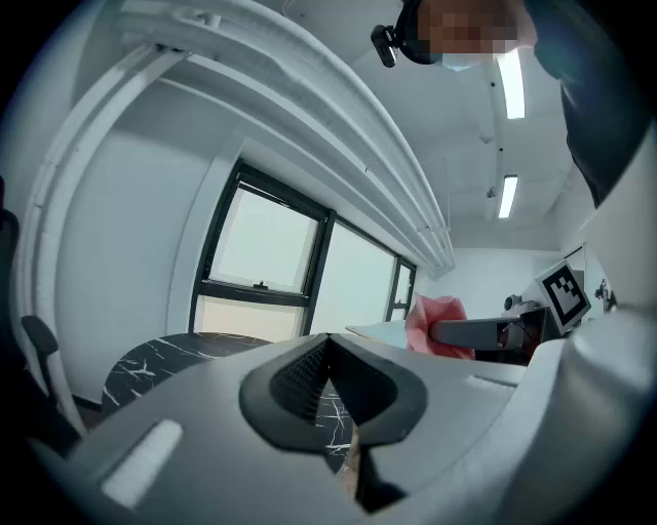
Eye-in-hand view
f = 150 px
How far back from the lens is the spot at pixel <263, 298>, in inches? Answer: 44.0 inches, roughly.
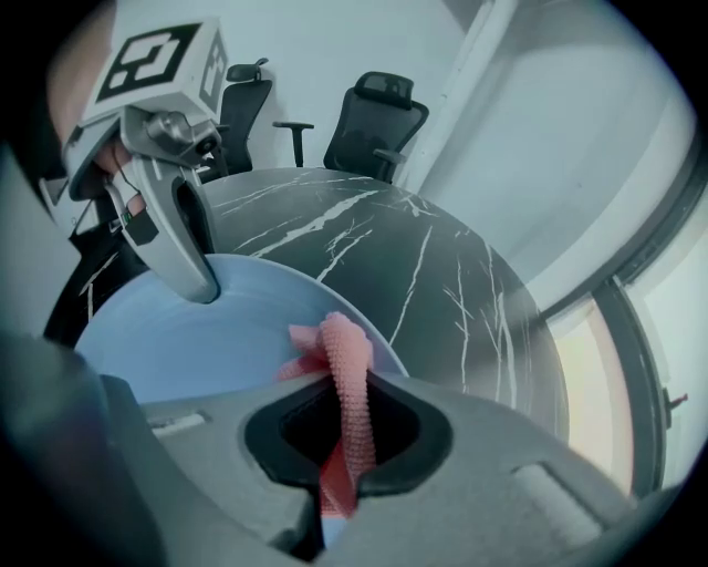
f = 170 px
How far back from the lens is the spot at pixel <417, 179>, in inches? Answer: 28.8 inches, roughly.
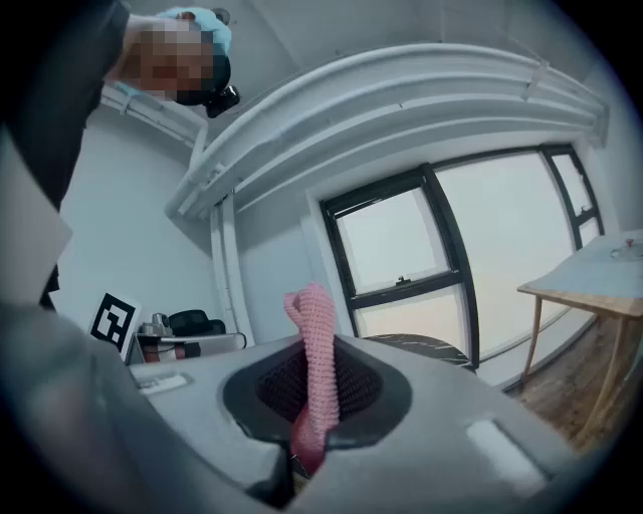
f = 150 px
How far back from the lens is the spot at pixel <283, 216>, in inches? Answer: 44.0 inches, roughly.
